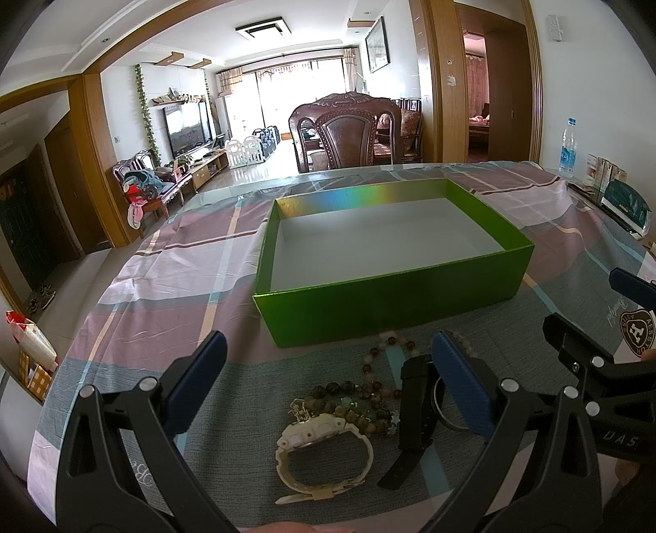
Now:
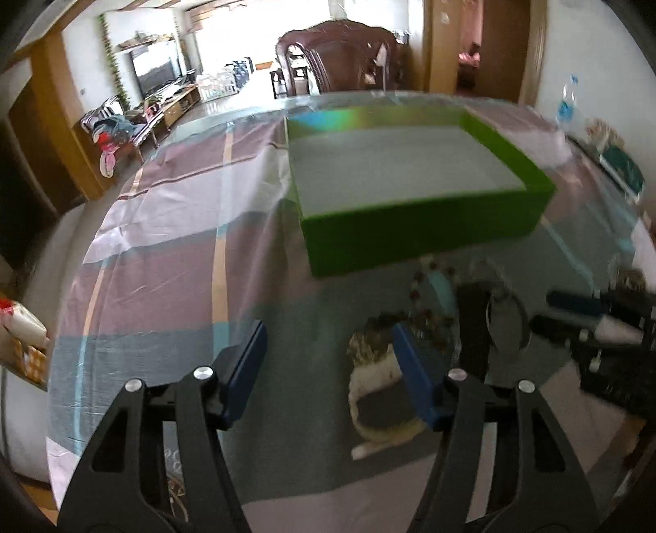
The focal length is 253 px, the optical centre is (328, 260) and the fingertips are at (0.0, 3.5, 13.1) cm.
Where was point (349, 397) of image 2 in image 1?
[277, 450]
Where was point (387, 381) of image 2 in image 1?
[305, 439]
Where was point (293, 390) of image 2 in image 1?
[242, 438]
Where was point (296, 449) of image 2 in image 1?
[235, 487]
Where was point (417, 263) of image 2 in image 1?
[377, 338]
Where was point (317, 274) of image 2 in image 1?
[280, 344]
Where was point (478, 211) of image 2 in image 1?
[445, 281]
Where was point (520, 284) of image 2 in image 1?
[490, 356]
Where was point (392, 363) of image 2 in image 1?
[312, 424]
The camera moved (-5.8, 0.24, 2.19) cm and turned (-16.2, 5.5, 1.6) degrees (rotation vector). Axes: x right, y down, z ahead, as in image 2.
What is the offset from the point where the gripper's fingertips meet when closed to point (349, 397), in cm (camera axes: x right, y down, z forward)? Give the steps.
In image 1: (277, 450)
Lens distortion: too large to triangulate
Depth: about 13.6 cm
Right of the camera: about 1.3 cm
Down from the camera: about 8.3 cm
From the fingertips = (right, down, depth) - fingertips = (1.3, 8.3, 13.6) - (0.0, 3.5, 13.1) = (1.3, 4.8, 0.5) cm
Is that point where the fingertips would close? no
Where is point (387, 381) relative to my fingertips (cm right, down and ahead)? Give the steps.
In image 1: (305, 439)
Lens distortion: too large to triangulate
Depth: about 13.2 cm
Right of the camera: about 3.4 cm
Down from the camera: about 7.1 cm
From the fingertips = (right, down, depth) - fingertips = (3.4, 7.1, 13.2) - (0.0, 3.5, 13.1) = (3.4, 3.6, 0.1) cm
Is that point where the fingertips would close? no
